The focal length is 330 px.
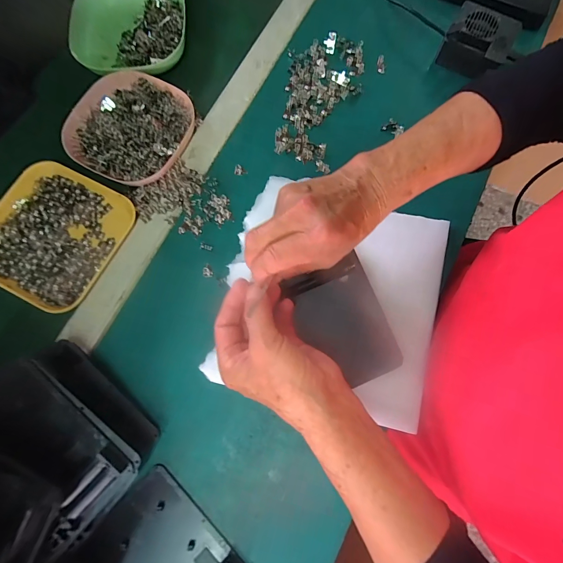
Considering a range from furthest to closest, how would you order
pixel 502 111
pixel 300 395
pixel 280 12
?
pixel 280 12 > pixel 502 111 > pixel 300 395

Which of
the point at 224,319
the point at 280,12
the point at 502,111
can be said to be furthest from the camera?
the point at 280,12

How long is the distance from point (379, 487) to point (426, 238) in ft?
0.824

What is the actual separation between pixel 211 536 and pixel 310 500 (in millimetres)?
95

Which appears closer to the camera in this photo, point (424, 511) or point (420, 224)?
point (424, 511)

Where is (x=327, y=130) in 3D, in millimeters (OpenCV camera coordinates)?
(58, -186, 403)

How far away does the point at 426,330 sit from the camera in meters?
0.342

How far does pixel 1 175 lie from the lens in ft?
1.396

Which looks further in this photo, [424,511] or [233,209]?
[233,209]

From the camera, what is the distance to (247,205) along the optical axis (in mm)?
382

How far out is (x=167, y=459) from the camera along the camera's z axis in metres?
0.326

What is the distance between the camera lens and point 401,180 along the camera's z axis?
0.863ft

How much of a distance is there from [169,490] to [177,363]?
0.117 meters

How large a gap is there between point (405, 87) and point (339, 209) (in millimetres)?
292

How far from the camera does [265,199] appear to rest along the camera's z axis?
1.228 ft

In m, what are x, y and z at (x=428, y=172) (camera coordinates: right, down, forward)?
(0.122, -0.090, 0.267)

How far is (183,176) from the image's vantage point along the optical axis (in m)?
0.389

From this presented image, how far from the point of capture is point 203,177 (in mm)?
391

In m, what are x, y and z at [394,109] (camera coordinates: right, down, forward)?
(0.144, -0.217, 0.410)

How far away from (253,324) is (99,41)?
0.460 metres

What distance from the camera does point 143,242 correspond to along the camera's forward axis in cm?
38.1

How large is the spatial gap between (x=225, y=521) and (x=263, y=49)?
0.535 m

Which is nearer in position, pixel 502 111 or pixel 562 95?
pixel 562 95
